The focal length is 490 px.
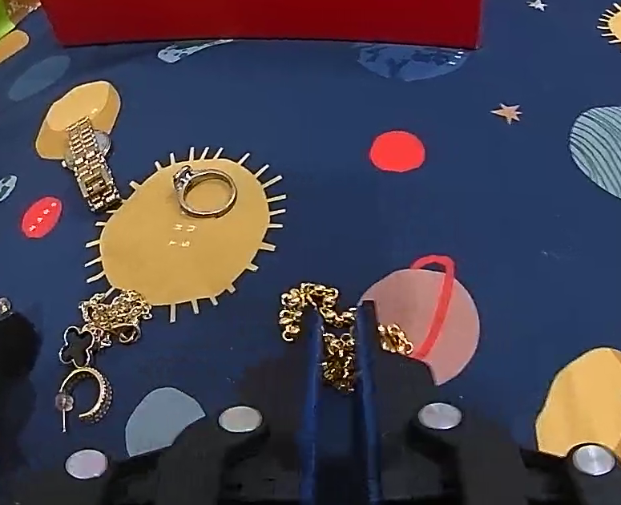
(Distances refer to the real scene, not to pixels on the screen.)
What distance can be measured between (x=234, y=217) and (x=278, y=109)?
0.053m

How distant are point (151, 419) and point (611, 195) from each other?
0.157 meters

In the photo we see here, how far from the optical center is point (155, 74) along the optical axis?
0.215 metres

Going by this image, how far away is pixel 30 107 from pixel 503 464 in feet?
0.848

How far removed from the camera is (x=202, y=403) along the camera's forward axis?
128 mm

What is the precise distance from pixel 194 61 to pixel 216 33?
19mm

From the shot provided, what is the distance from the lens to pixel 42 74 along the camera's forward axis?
24.1 centimetres

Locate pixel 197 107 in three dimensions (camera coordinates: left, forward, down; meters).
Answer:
(0.048, 0.197, -0.059)

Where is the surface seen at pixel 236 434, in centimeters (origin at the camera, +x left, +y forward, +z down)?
(1.2, 7.8, 3.0)

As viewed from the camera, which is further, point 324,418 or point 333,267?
point 333,267

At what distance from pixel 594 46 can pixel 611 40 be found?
13 mm

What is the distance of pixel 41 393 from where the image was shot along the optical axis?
0.134 m

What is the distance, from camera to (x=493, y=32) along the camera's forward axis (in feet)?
0.651

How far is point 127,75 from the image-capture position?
22.0 centimetres

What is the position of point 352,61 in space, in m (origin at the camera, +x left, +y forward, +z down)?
(-0.017, 0.198, -0.080)

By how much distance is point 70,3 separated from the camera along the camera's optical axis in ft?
0.734

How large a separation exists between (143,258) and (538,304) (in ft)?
0.403

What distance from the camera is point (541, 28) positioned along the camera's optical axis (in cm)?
19.7

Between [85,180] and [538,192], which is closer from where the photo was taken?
[538,192]

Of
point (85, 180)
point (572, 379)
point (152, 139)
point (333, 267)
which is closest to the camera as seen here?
point (572, 379)

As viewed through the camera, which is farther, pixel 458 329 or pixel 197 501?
pixel 458 329

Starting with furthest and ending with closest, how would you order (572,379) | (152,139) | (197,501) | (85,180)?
(152,139)
(85,180)
(572,379)
(197,501)

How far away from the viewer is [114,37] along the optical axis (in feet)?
0.780
